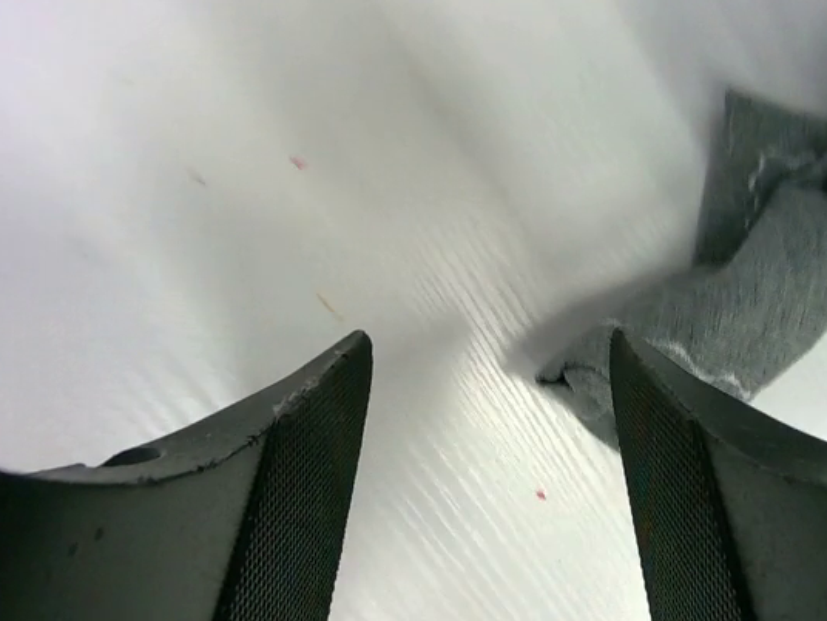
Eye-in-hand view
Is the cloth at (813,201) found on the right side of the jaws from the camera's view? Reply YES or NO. YES
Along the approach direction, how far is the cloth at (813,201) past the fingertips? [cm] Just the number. 8.2
